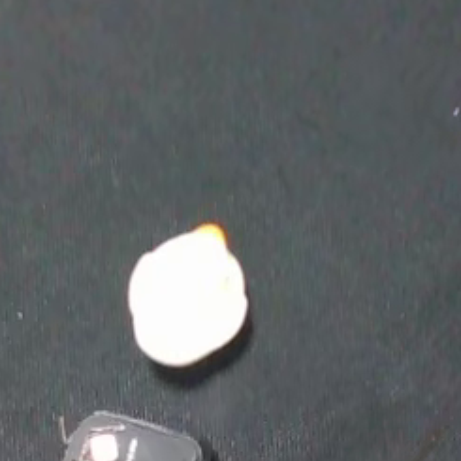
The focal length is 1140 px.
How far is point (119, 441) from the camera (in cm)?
37.8
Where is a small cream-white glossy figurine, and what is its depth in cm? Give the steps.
Position in the image: (187, 302)
Edge pixels: (134, 325), (242, 271)
Span in pixels = √((242 - 134)² + (325 - 271)²) = 121 px
Physical span ≈ 4.7 cm
Distance = focal length · physical span / span in pixels = 1140 · 4.7 / 121 = 44.3 cm
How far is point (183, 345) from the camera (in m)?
0.441
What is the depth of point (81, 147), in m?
0.472
